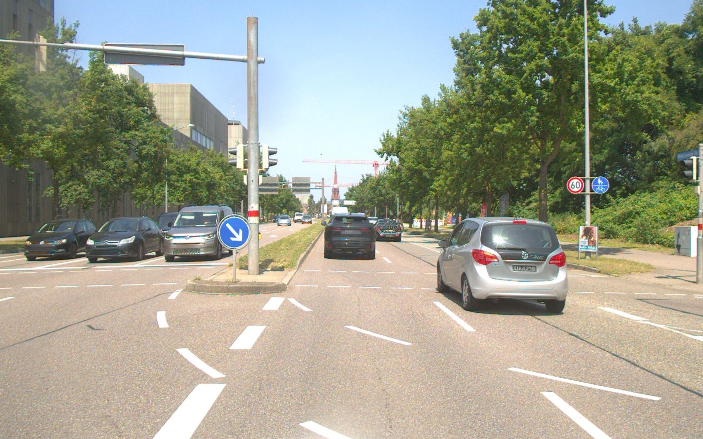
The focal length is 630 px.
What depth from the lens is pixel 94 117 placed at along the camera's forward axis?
1426 inches

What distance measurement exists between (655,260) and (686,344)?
1552 centimetres

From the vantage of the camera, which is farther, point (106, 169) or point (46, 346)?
point (106, 169)

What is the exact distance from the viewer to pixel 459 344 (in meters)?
7.65

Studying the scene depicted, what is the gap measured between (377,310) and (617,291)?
6.76 metres

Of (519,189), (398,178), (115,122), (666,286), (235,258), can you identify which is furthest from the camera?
(398,178)

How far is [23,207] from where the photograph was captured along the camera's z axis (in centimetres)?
4732

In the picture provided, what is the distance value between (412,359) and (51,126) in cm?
2753

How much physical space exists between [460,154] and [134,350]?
101ft

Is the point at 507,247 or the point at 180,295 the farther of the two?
the point at 180,295

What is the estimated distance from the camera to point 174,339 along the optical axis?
7725mm

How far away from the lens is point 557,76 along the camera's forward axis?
27.6m

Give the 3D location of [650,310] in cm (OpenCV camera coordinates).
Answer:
(532, 155, 1110)

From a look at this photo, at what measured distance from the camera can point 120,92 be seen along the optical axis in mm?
44702

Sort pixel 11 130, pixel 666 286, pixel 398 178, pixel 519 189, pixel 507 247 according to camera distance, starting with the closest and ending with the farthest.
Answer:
pixel 507 247
pixel 666 286
pixel 11 130
pixel 519 189
pixel 398 178

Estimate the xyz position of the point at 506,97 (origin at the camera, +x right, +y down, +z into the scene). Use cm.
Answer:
(658, -493, 2644)

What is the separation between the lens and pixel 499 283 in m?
9.84

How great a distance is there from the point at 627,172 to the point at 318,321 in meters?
44.3

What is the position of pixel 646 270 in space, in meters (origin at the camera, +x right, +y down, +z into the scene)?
(8.96, 1.48, 18.89)

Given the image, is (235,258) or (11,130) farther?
(11,130)

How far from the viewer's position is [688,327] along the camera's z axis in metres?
9.34

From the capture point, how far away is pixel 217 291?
474 inches

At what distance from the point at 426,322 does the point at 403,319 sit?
0.37 m
